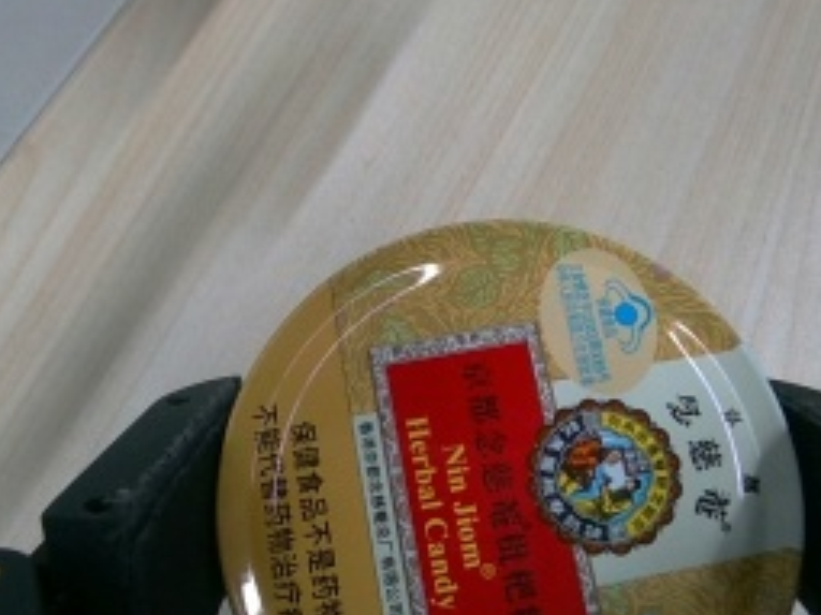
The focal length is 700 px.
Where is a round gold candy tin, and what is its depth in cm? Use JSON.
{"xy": [513, 520], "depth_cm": 7.8}
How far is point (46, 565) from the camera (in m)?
0.07
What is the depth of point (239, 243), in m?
0.14
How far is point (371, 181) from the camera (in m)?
0.15
